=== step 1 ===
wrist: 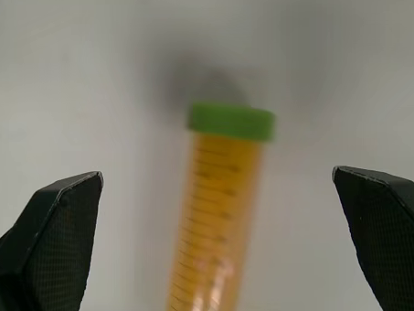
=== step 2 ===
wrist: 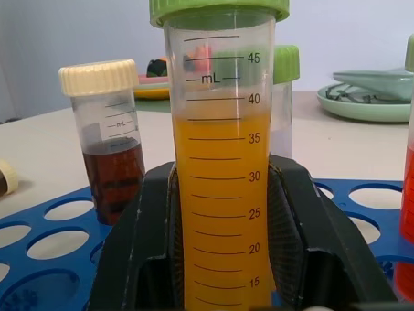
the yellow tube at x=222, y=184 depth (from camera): 0.088 meters
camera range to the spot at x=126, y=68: 0.152 meters
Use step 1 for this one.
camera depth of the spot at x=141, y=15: 0.158 meters
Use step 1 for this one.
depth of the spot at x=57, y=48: 0.161 meters
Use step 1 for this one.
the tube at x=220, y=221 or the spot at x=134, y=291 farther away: The spot at x=134, y=291
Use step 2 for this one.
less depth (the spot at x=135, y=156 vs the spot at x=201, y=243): The spot at x=201, y=243
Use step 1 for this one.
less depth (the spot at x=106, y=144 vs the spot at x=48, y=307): The spot at x=48, y=307
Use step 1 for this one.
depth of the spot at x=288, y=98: 0.151 meters
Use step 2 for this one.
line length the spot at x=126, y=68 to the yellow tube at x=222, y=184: 0.086 meters
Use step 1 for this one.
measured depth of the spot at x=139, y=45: 0.159 meters
